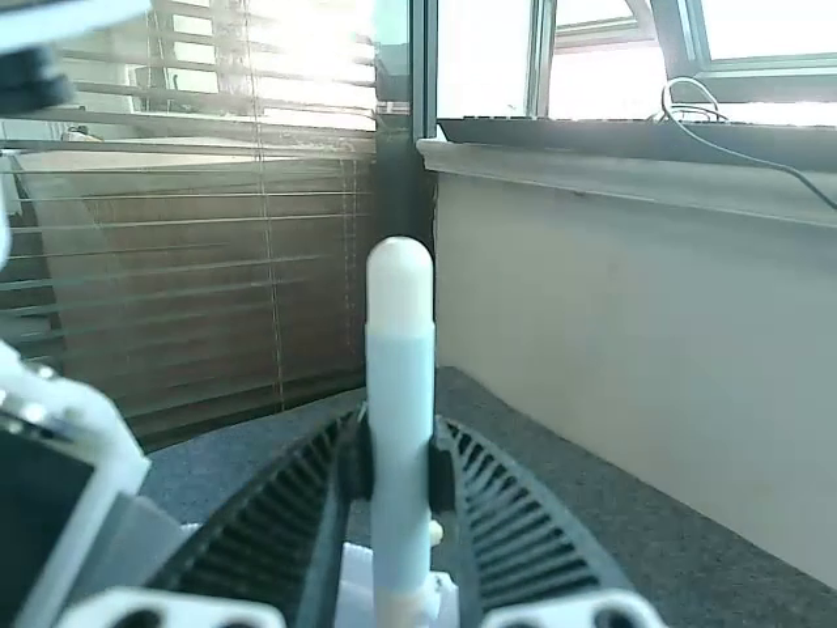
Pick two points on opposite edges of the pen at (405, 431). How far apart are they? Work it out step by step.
Physical size ≈ 1.3 cm
Edges: (371, 433), (432, 431)
Apparent size = √((432 - 371)² + (433 - 431)²) = 61 px
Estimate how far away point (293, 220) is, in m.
0.620
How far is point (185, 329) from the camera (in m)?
0.593
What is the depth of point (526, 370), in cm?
60.6
